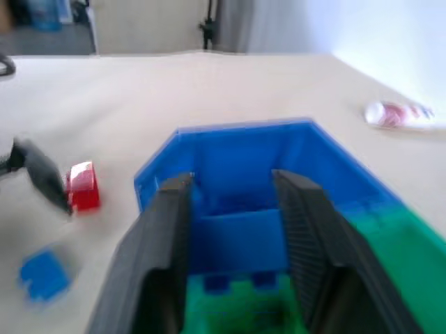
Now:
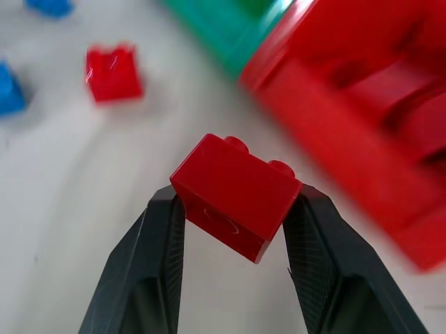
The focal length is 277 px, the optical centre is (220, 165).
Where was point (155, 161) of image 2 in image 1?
out of view
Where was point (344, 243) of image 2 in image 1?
on the gripper
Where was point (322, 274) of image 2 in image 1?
on the gripper
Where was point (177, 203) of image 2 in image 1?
on the gripper
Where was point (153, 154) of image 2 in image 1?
out of view
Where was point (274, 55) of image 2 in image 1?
out of view
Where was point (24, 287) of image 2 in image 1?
out of view
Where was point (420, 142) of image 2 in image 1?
out of view
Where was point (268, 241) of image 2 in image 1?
on the gripper
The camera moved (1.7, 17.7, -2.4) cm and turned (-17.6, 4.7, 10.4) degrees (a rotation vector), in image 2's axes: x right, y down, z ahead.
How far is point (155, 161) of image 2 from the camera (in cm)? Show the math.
Same point in image 1: out of view, so can't triangulate
Depth: about 15.9 cm
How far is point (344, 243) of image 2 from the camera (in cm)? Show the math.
Same point in image 1: it moves with the camera, so can't triangulate
Depth: about 6.4 cm
